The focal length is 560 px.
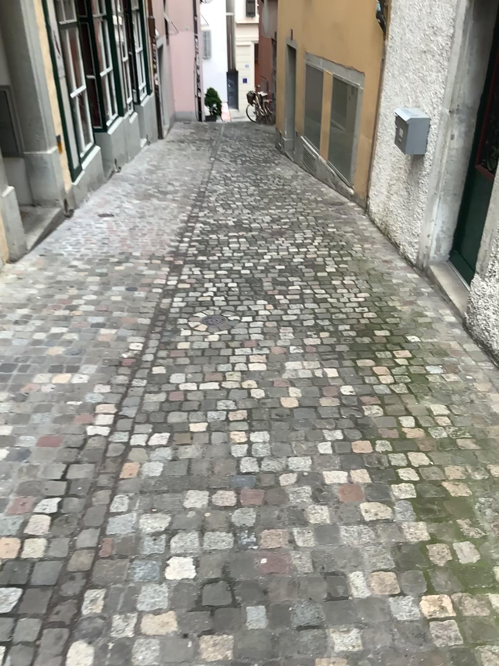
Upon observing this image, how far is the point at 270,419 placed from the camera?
8.93ft

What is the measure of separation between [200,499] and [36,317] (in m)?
2.12

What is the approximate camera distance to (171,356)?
332cm

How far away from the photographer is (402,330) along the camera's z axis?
362 cm

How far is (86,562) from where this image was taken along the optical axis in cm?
194

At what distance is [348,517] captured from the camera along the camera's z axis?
6.91ft

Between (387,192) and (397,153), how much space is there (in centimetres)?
38

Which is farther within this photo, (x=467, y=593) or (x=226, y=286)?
(x=226, y=286)

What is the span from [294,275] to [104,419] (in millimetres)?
2295

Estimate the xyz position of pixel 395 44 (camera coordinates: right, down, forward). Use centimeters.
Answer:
(122, -234, 462)

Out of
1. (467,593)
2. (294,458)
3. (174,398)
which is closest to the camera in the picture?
(467,593)

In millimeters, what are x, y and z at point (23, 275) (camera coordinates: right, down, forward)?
(-1812, -402, 4477)

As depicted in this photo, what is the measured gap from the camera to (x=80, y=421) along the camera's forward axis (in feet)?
8.79

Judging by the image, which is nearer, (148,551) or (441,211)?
(148,551)

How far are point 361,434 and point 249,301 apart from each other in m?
1.73

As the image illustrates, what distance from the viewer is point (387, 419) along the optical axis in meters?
2.70

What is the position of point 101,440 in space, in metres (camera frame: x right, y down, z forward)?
(-0.68, 0.52, 2.56)

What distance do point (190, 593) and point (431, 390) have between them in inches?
67.1

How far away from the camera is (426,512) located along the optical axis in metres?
2.12

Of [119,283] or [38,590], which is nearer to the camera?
[38,590]

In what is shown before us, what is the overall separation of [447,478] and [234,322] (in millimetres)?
1850

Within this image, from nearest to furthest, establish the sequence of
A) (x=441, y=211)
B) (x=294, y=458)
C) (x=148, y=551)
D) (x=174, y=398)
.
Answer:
(x=148, y=551) < (x=294, y=458) < (x=174, y=398) < (x=441, y=211)

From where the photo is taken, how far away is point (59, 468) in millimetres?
2363
